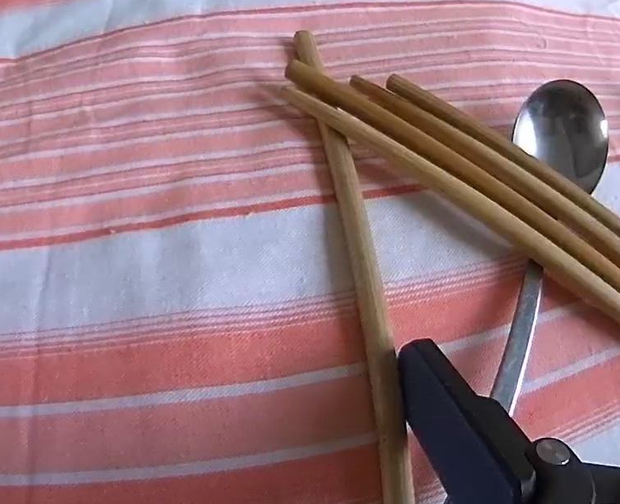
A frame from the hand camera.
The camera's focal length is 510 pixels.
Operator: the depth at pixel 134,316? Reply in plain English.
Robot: From where the picture was taken, pixel 134,316 is about 4.6 in away.
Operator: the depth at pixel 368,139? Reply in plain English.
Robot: From where the picture was taken, pixel 368,139 is about 5.7 in away.
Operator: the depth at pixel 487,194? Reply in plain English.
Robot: From where the picture was taken, pixel 487,194 is about 5.6 in away.
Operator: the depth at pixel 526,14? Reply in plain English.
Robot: From where the picture was taken, pixel 526,14 is about 7.7 in away.
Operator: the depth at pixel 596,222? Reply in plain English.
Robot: From where the picture was taken, pixel 596,222 is about 5.6 in away.
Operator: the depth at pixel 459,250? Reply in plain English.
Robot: From where the picture was taken, pixel 459,250 is about 5.4 in away.
